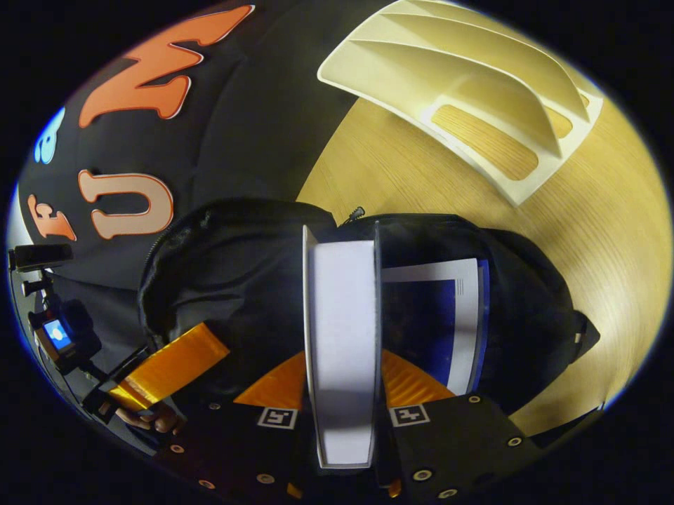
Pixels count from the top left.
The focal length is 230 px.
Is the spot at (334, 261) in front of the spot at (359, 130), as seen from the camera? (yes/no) Yes.
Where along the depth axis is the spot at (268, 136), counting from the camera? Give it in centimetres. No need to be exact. 45 centimeters.
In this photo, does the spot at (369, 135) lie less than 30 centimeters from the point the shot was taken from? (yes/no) No.
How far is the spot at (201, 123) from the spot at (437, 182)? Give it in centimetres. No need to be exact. 48 centimeters.
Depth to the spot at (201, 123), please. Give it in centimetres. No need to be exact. 34 centimeters.
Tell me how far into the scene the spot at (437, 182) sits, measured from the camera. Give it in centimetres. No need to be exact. 26 centimeters.
